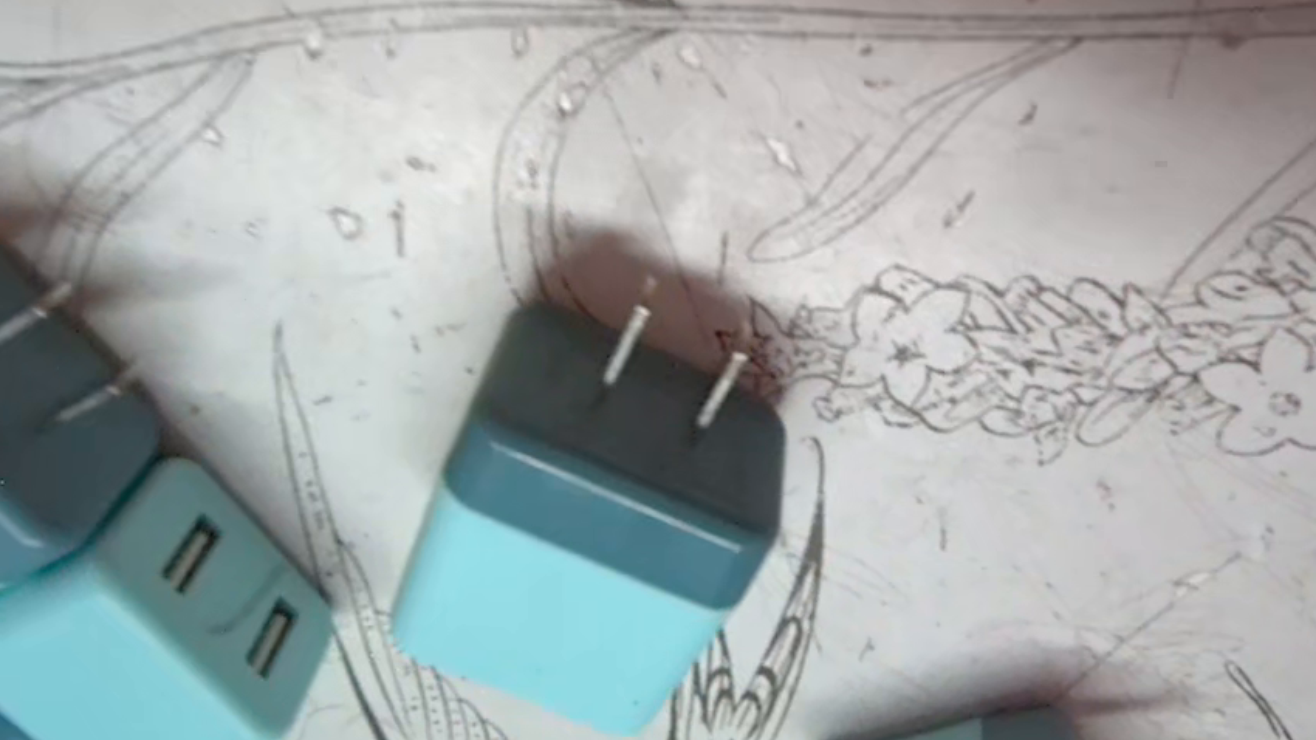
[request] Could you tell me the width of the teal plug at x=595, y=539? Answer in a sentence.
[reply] The teal plug at x=595, y=539 has a width of 3.9cm.
